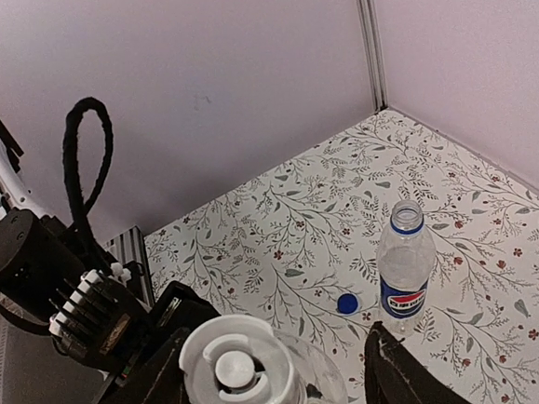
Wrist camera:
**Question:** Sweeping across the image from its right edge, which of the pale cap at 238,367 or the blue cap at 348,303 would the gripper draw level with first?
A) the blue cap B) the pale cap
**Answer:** A)

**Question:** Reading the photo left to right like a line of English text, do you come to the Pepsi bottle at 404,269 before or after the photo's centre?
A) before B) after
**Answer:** B)

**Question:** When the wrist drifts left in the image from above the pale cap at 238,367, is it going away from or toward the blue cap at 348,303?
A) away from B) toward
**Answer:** A)

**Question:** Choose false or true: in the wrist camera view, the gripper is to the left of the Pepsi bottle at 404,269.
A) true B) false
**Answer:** A)

